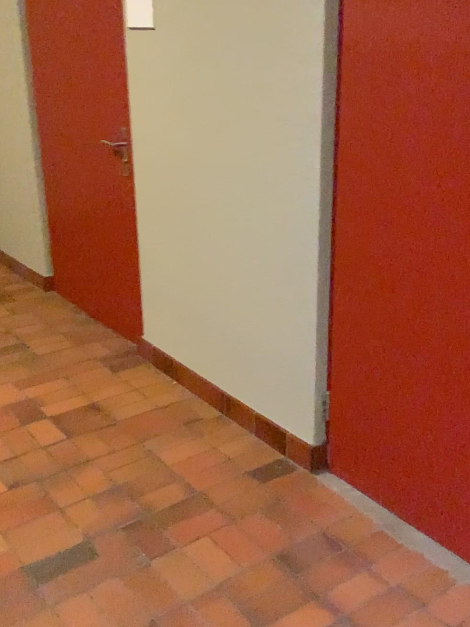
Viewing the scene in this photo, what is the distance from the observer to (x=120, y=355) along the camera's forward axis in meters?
3.69

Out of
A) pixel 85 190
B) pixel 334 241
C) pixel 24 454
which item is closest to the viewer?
pixel 334 241

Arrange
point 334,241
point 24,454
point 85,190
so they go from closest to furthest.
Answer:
1. point 334,241
2. point 24,454
3. point 85,190

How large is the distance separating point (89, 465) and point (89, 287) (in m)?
1.54

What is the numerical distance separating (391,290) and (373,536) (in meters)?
0.77

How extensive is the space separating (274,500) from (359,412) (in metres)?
0.41

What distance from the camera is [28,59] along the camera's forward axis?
4325 millimetres

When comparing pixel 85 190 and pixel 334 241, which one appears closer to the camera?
pixel 334 241

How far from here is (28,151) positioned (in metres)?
4.60

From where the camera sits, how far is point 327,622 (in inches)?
80.1

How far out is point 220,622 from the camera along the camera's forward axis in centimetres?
204

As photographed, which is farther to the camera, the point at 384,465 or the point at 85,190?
the point at 85,190

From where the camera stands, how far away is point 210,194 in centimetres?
293

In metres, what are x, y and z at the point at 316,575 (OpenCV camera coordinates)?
(0.24, 0.75, 2.21)

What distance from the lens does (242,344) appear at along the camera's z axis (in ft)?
9.75

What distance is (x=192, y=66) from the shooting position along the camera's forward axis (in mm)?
2845

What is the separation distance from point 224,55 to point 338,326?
3.44 ft

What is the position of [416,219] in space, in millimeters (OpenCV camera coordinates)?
(514, -266, 2120)

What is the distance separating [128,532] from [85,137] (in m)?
2.17

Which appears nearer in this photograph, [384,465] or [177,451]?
[384,465]

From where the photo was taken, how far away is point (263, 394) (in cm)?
292

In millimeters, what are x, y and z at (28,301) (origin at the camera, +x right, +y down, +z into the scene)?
(-1200, -72, 4426)

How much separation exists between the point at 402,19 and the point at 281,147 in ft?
2.09
